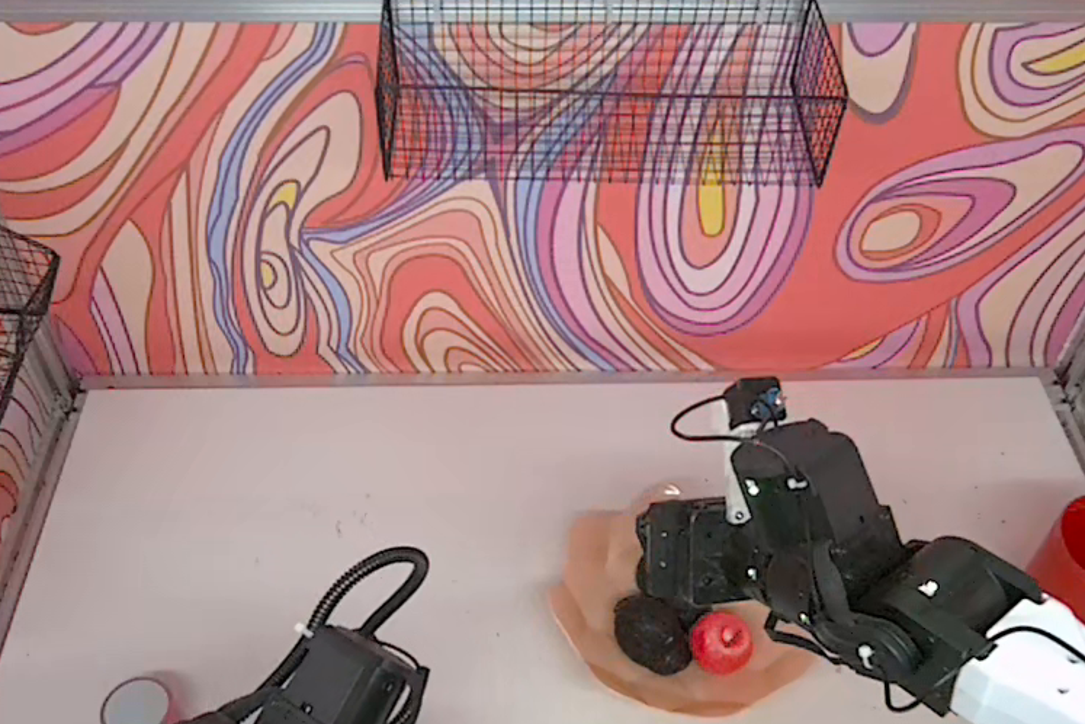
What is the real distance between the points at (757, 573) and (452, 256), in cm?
62.2
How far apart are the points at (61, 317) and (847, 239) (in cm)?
87.6
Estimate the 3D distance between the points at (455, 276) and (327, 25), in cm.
29.8
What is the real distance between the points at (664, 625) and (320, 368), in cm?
55.1
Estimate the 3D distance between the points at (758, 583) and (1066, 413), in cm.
78.1
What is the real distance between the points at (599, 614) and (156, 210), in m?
0.616
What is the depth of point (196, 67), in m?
0.989
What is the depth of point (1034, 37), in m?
0.984
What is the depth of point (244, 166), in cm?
107.2
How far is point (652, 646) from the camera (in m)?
0.947
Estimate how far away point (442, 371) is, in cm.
127.3
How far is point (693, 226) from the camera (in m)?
1.134
